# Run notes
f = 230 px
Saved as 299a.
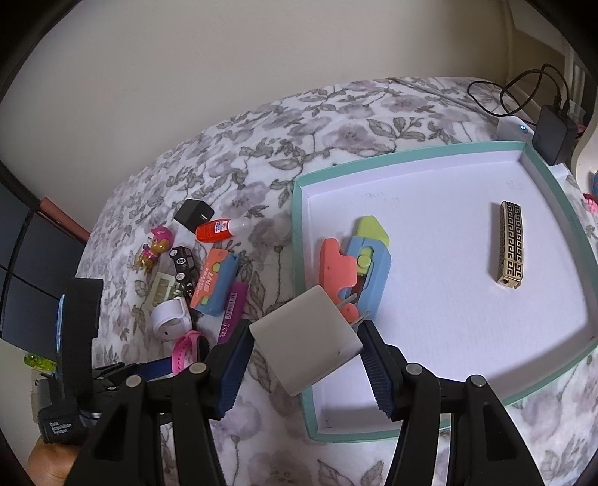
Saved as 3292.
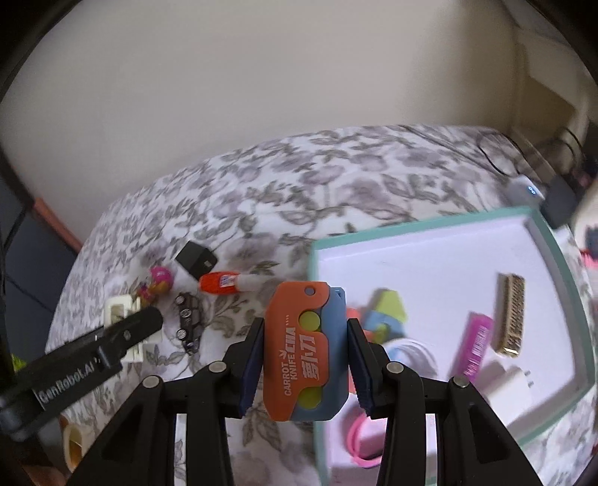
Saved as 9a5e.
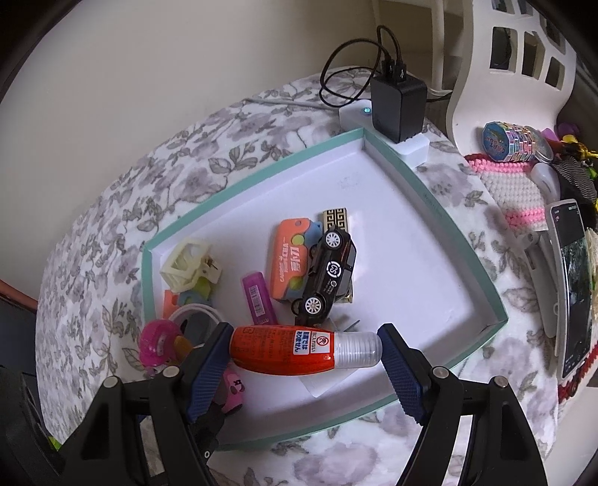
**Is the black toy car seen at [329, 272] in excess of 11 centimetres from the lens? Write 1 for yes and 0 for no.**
1

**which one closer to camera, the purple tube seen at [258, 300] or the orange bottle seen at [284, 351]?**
the orange bottle

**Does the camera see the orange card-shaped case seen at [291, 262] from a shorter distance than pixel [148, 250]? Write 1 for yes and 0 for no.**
1

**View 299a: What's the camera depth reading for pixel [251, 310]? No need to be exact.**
22 centimetres

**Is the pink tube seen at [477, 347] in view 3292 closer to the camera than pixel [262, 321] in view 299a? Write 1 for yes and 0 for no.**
0

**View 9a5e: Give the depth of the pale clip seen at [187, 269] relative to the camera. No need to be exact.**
19 centimetres

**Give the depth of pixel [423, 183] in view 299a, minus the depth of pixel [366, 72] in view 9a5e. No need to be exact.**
-12 centimetres

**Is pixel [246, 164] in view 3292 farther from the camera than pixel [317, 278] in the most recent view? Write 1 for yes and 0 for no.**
1

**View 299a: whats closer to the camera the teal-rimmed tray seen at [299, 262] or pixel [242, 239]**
the teal-rimmed tray seen at [299, 262]

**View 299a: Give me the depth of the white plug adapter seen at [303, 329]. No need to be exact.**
10 centimetres

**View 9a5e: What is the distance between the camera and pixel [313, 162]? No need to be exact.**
23 centimetres

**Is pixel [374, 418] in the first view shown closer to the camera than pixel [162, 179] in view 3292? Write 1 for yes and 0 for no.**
1

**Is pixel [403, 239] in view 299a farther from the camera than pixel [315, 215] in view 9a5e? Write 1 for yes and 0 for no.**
0

